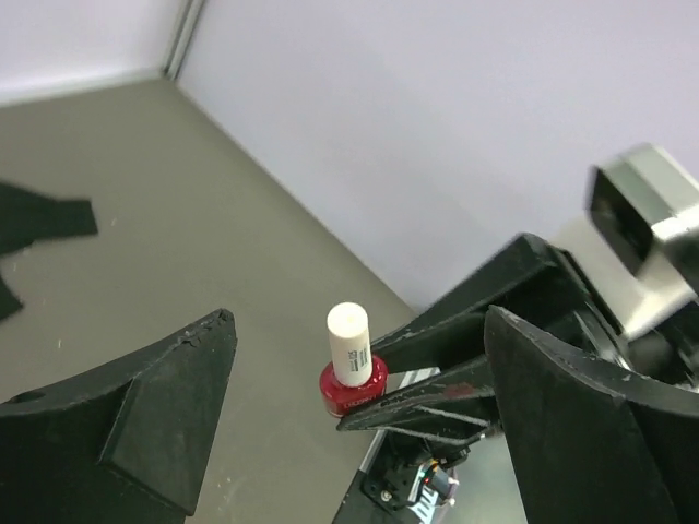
Input: Are your fingers closer to the small red polish bottle or the white cap?
Output: The white cap is nearest.
